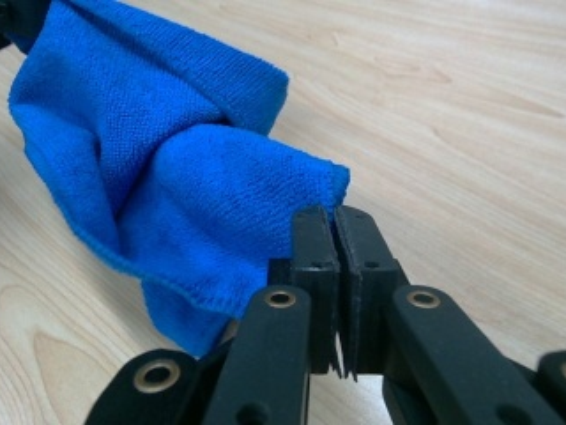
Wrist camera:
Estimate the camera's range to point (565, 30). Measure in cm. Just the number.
27.2
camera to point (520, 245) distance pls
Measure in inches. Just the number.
7.0
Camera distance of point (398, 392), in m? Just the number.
0.067
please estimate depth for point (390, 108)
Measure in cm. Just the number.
25.2
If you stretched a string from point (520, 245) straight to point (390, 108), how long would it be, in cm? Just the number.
12.0
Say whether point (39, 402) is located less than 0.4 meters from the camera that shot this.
Yes.
